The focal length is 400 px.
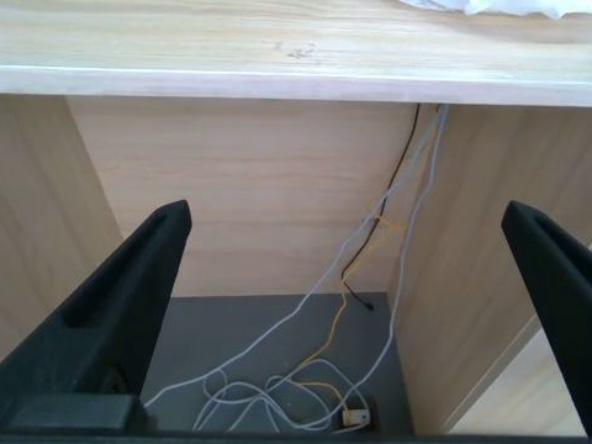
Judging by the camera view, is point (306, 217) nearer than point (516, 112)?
No

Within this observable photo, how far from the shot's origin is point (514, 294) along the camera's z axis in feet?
1.885

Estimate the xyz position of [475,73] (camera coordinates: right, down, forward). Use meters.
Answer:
(0.138, -0.114, 0.308)

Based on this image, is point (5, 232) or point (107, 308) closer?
point (107, 308)

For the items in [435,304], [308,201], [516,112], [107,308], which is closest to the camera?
[107,308]

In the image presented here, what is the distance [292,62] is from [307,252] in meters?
0.802

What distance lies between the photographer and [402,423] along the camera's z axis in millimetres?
993

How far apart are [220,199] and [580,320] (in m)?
0.888

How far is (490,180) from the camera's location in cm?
63.5

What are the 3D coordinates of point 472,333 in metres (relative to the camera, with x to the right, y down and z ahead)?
(0.310, 0.197, 0.695)

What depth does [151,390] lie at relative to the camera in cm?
103.9

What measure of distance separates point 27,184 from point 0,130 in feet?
0.297

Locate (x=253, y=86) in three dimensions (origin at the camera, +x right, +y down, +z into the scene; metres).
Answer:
(-0.031, -0.098, 0.300)

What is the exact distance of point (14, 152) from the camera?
624 mm

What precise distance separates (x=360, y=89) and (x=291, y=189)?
0.628 meters

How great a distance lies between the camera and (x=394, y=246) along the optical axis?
1066 mm

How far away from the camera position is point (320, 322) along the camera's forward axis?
114.3 cm

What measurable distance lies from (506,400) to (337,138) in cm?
57.5

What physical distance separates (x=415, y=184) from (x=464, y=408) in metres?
0.470

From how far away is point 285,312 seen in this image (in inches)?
45.71

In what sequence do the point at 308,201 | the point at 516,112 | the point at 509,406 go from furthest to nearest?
the point at 308,201, the point at 509,406, the point at 516,112

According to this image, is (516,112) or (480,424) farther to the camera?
(480,424)

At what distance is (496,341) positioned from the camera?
2.031ft
